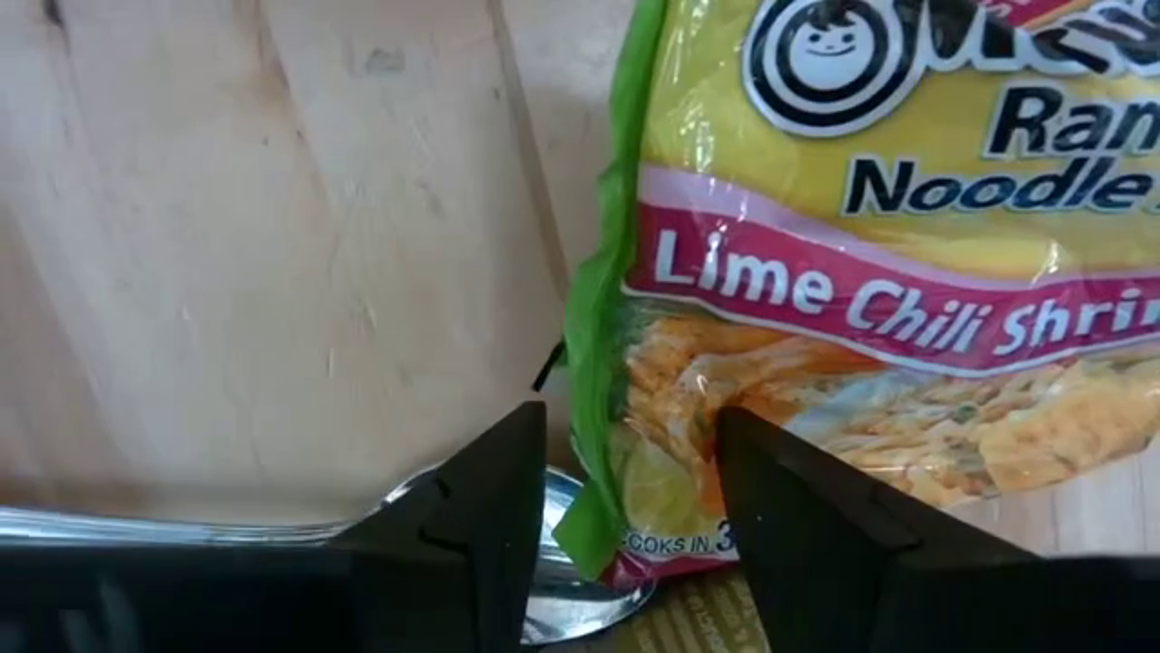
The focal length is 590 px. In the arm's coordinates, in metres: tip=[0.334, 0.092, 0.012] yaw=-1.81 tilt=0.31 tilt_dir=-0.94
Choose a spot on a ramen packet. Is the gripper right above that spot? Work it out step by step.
Ramen packet: pixel (872, 272)
Going straight down, the gripper lands at: (635, 429)
Offset right in the picture ~ 0.029 m
Offset up in the picture ~ 0.030 m
Picture right, in the arm's axes = (cos(yaw), sin(yaw)) = (cos(-1.81), sin(-1.81)) = (-0.237, -0.972)
Picture up, in the arm's axes = (-sin(yaw), cos(yaw)) = (0.972, -0.237)
Move = offset right * picture right + offset up * picture up = 0.029 * (-0.237, -0.972) + 0.030 * (0.972, -0.237) = (0.022, -0.035) m
Goal = tip + move = (0.334, 0.092) + (0.022, -0.035) = (0.356, 0.057) m
Length of the move = sqrt(0.022**2 + (-0.035)**2) = 0.041 m
Lined up (within 0.02 m)? 0.041 >= 0.02, so no
